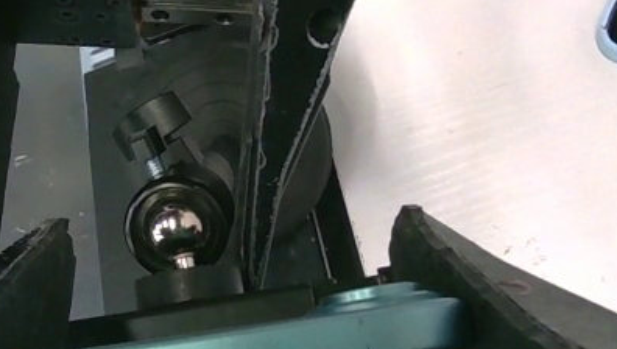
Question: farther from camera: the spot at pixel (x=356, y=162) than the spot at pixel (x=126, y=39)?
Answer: yes

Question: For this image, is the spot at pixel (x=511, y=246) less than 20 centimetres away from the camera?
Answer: no

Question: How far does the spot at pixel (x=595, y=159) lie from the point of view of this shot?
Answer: 34.2 centimetres

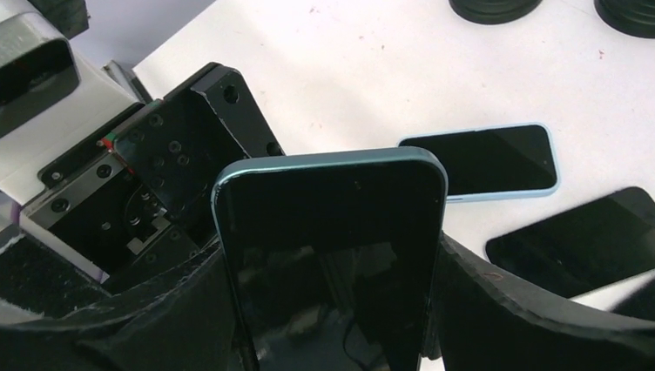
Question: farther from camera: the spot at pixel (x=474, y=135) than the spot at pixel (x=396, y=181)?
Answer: yes

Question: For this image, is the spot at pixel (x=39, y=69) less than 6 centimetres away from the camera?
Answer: no

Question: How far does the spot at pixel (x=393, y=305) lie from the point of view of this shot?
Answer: 12.6 centimetres

